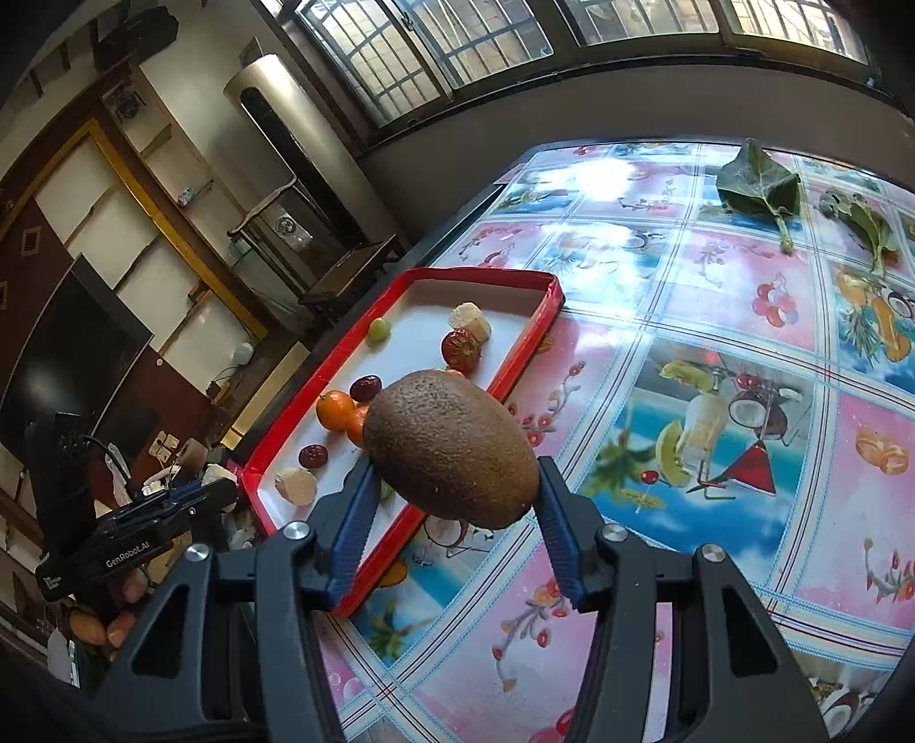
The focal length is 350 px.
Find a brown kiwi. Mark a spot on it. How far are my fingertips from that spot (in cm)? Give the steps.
Where the fingertips would meet: at (456, 473), depth ≈ 12.9 cm
Brown kiwi: at (450, 447), depth ≈ 10.0 cm
Ahead = object depth − fingertip depth = 10.0 − 12.9 = -2.9 cm
Right of the fingertips ≈ -0.2 cm
Down from the fingertips ≈ -1.6 cm
Straight-line distance = √(ahead² + right² + down²) = √((-2.9)² + (-0.2)² + (-1.6)²) = 3.3 cm
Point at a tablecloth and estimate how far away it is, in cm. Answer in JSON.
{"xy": [715, 355], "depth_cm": 17.9}
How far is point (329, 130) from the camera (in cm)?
146.0
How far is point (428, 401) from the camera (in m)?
0.108
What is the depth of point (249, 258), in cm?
162.7
